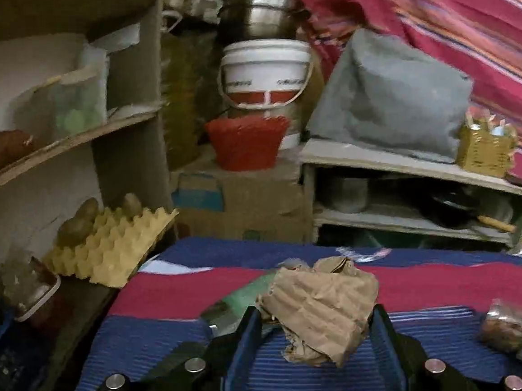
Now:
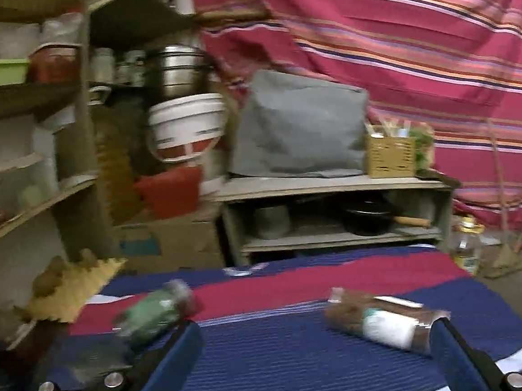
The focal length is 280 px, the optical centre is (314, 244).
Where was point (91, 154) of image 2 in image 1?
[155, 82]
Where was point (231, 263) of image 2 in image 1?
[300, 231]
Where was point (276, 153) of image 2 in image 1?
[369, 121]
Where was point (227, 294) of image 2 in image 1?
hidden
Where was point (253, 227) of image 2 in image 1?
[327, 196]
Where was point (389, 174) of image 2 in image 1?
[481, 170]
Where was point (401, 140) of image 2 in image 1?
[497, 138]
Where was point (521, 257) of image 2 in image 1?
out of view
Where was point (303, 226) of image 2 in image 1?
[379, 204]
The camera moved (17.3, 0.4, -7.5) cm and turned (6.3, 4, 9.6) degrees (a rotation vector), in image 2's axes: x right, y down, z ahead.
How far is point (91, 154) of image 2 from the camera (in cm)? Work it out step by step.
In image 1: (155, 82)
Lens distortion: too large to triangulate
Depth by eye ≈ 56.3 cm
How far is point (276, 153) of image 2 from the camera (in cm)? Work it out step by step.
In image 1: (369, 121)
Lens distortion: too large to triangulate
Depth by eye ≈ 89.1 cm
